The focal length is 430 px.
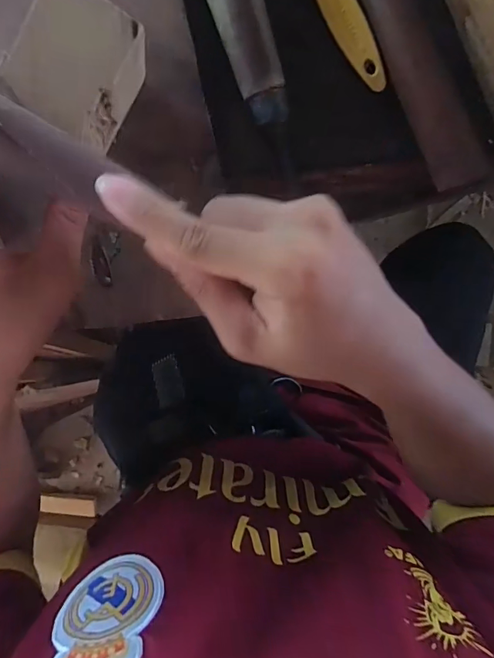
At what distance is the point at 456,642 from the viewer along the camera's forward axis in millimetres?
223

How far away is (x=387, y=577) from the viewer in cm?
25.7

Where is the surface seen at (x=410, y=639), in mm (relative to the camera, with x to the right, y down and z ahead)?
(78, 149, 220)

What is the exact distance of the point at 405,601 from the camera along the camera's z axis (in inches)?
9.58

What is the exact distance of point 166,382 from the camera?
431 mm

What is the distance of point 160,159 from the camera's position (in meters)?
0.261

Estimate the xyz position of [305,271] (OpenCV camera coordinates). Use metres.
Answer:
(0.021, -0.022, 0.161)

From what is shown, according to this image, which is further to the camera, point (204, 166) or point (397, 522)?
point (397, 522)

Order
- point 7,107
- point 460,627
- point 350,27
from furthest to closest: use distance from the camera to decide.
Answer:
point 350,27 > point 460,627 > point 7,107

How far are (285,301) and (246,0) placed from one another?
19.0 centimetres

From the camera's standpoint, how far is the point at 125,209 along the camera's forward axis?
0.171 m

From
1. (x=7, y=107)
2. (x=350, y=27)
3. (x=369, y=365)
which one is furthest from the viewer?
(x=350, y=27)

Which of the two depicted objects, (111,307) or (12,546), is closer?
(111,307)

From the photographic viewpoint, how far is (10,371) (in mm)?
211

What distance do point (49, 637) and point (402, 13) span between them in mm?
402

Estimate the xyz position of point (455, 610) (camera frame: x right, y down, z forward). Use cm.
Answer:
(11.1, 15.0, 24.3)

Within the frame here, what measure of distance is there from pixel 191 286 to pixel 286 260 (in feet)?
0.173

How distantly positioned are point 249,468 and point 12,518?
0.179 m

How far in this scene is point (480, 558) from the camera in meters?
0.275

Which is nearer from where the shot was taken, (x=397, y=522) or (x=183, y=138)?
(x=183, y=138)

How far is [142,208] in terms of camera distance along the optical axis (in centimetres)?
17.0

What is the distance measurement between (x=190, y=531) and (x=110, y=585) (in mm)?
56

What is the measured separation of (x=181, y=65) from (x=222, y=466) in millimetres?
285
